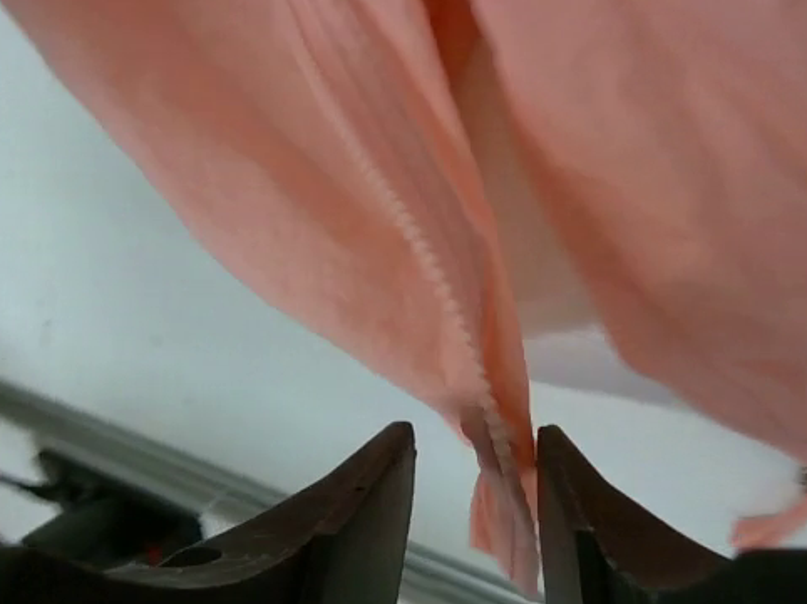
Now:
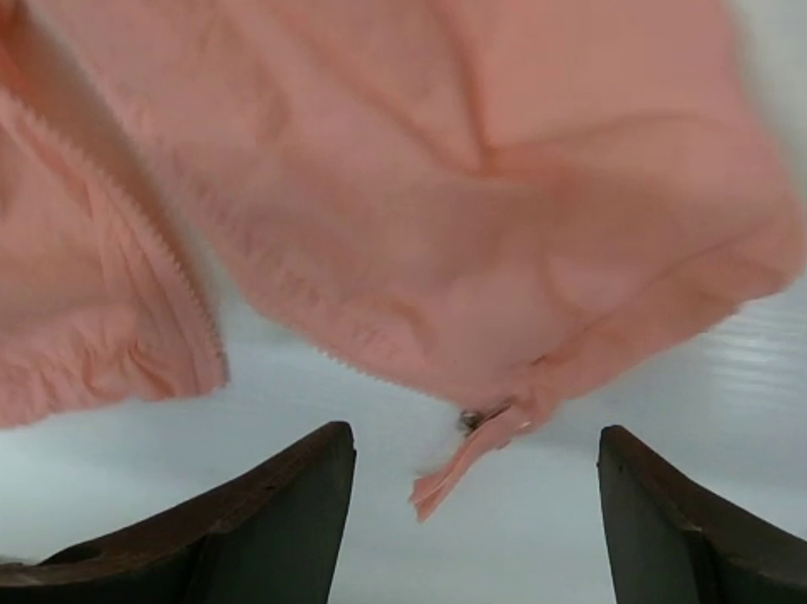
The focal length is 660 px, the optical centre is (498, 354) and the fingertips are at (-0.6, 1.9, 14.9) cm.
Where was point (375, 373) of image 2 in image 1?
[724, 423]
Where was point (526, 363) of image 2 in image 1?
out of view
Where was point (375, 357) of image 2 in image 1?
[737, 410]
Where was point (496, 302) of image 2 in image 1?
out of view
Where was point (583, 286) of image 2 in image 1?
out of view
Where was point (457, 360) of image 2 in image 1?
out of view
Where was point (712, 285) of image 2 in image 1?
out of view
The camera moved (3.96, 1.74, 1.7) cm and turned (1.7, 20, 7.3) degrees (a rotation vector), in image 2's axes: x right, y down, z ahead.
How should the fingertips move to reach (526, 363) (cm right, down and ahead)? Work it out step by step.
Match in image 1: out of view, so can't triangulate
Depth ≈ 20.7 cm
Right of the camera = (x − centre x) × depth ÷ focal length = (526 − 498) × 20.7 ÷ 660 = 0.9 cm
Down from the camera = (y − centre y) × depth ÷ focal length = (363 − 354) × 20.7 ÷ 660 = 0.3 cm
Offset = (right, down, depth) − fingertips = (0.9, 0.3, 20.7) − (-0.6, 1.9, 14.9) = (1.5, -1.6, 5.8) cm
Between the fingers? no
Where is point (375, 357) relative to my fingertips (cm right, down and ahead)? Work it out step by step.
Match in image 1: (737, 410)
Lens distortion: small
Without the rotation = (737, 410) rotated by (-1.7, -20, -7.3) degrees = (504, 411)
Parallax in x = 504 − 375 = 129 px
Pixels from centre = 504 − 498 = 6 px
Depth = (focal length × move right − pixels from centre × move ahead) ÷ parallax = (660 × 3.96 − 6 × 1.7) ÷ 129 = (2613.6 − 10.2) ÷ 129 = 2603.4 ÷ 129 = 20.2 cm
Right of the camera = (x − centre x) × depth ÷ focal length = (375 − 498) × 20.2 ÷ 660 = -3.8 cm
Down from the camera = (y − centre y) × depth ÷ focal length = (357 − 354) × 20.2 ÷ 660 = 0.1 cm
Offset = (right, down, depth) − fingertips = (-3.8, 0.1, 20.2) − (-0.6, 1.9, 14.9) = (-3.2, -1.8, 5.3) cm
Between the fingers? no
